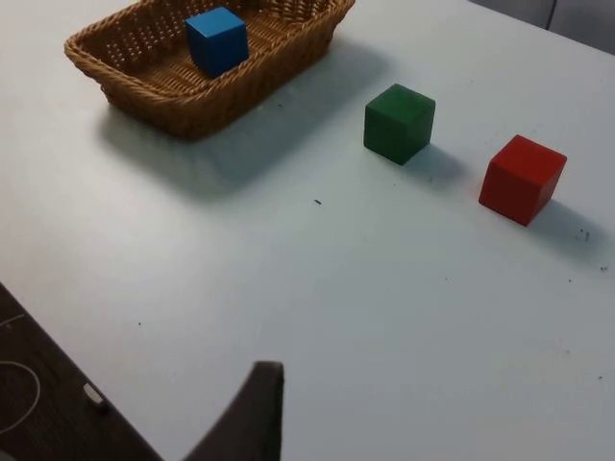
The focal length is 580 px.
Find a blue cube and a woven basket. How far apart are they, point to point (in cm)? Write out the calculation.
Blue cube: at (216, 33), depth ≈ 63.8 cm
Woven basket: at (133, 52), depth ≈ 68.3 cm
Difference across the image ≈ 10.4 cm
Depth difference = 68.3 - 63.8 = 4.5 cm
Straight-line distance = sqrt(difference across the image^2 + depth difference^2) = sqrt(10.4^2 + 4.5^2) = 11.3 cm
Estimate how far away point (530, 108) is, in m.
0.653
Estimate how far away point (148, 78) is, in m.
0.680
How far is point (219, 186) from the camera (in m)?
0.575
